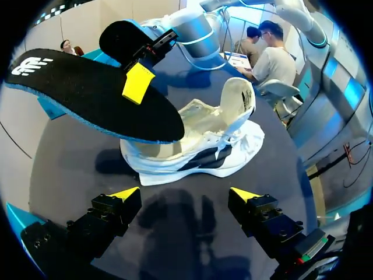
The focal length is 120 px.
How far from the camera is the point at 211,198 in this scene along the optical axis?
212 millimetres

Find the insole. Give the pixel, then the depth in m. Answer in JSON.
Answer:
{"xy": [87, 93], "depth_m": 0.063}

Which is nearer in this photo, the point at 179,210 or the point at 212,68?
the point at 179,210

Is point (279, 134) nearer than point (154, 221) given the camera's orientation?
No

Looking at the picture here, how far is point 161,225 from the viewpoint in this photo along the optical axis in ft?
0.587

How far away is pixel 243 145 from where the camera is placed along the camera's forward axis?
20.6 cm

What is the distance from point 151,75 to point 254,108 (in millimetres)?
114

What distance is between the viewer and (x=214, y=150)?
178 mm

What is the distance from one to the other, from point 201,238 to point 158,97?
0.237 metres

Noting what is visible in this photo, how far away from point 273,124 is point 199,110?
1.048 ft

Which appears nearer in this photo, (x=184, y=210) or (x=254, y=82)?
(x=184, y=210)

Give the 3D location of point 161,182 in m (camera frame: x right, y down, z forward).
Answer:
(-0.043, 0.071, 0.212)

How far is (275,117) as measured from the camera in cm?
36.1

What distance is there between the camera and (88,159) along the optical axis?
0.229m

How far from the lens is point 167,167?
172 millimetres

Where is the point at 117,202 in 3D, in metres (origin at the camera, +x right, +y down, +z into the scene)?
(-0.043, 0.038, 0.062)

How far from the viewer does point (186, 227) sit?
18.0 cm

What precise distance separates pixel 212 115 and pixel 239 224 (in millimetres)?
212
